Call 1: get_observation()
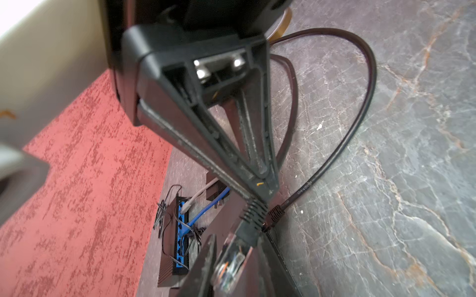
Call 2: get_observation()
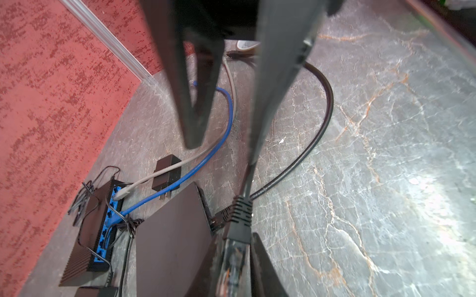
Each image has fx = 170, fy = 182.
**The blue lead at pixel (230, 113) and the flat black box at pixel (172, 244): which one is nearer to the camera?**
flat black box

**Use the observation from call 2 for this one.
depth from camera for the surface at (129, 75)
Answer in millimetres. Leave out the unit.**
647

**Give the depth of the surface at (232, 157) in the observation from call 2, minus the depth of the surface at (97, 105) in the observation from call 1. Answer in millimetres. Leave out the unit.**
-291

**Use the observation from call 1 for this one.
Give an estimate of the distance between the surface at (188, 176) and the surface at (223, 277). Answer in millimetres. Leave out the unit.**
375

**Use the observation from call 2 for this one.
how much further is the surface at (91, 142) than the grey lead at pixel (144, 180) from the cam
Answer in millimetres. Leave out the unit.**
203

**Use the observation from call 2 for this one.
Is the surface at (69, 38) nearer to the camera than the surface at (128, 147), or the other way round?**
surface at (128, 147)

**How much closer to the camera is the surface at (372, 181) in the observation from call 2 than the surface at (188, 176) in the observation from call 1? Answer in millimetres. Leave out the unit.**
275

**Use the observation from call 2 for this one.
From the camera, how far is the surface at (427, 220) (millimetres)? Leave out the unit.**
128

